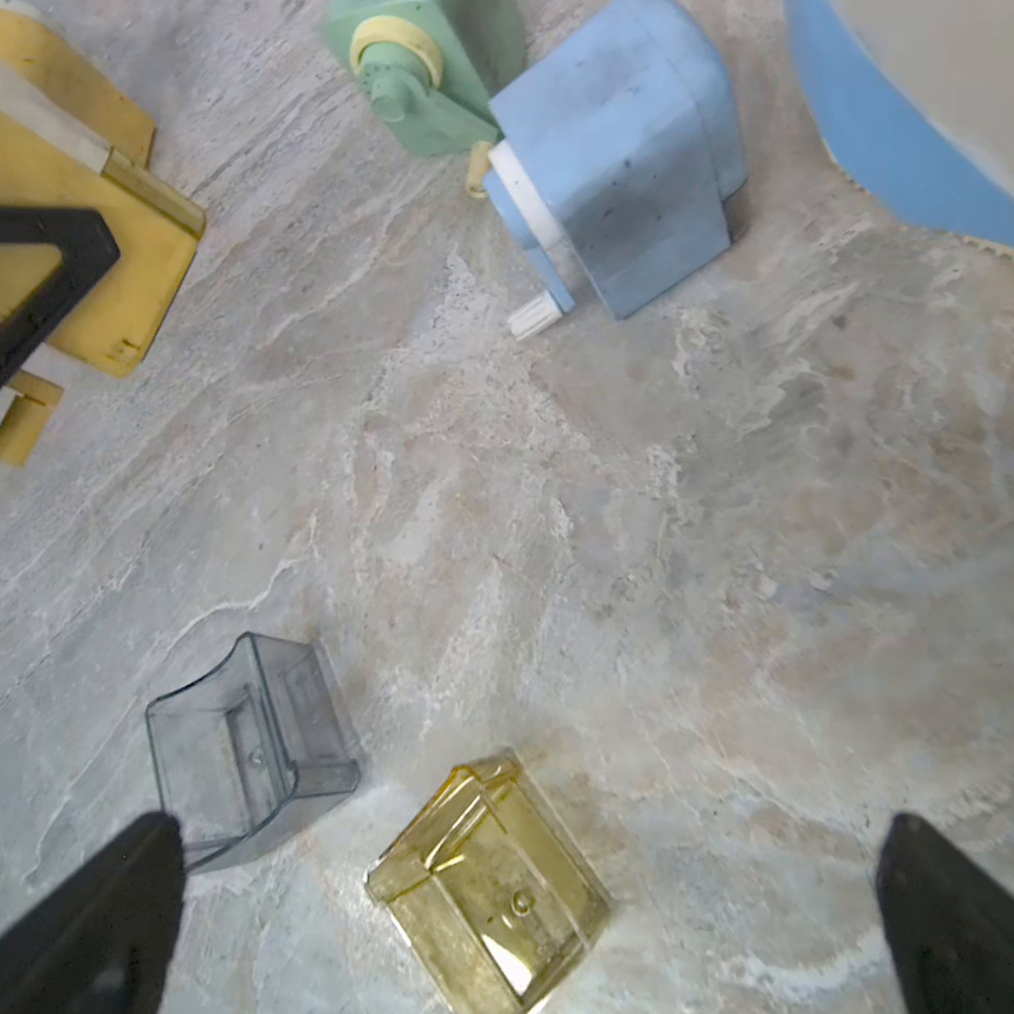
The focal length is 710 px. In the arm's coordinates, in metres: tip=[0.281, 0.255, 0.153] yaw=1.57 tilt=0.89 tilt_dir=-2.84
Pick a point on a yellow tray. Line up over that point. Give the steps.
Yellow tray: pixel (488, 898)
Spot straight below the gripper: (704, 793)
Gap right in the image ≈ -0.073 m
Gap up in the image ≈ -0.032 m
Image right, in the arm's axes = (cos(yaw), sin(yaw)) = (cos(1.57), sin(1.57)) = (0.001, 1.000)
Image up, in the arm's axes = (-sin(yaw), cos(yaw)) = (-1.000, 0.001)
Move = gap right × image right + gap up × image up = -0.073 × (0.001, 1.000) + (-0.032) × (-1.000, 0.001) = (0.032, -0.073) m
New position = tip + move = (0.281, 0.255) + (0.032, -0.073) = (0.313, 0.182) m
Length of the move = √(0.032² + (-0.073)²) = 0.080 m
Already lined up (within 0.02 m)? 0.080 ≥ 0.02, so no
